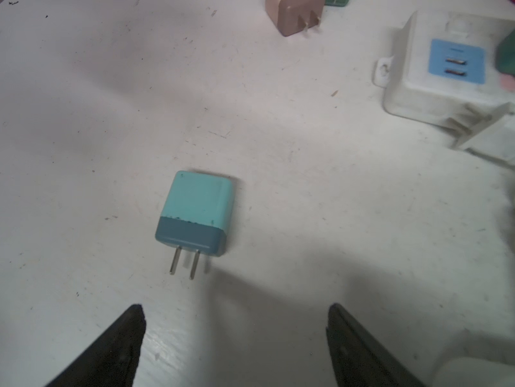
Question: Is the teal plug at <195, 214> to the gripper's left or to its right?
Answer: left

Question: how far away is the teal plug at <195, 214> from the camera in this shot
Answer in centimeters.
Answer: around 13.3 centimetres

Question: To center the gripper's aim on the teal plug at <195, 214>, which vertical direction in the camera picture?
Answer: up

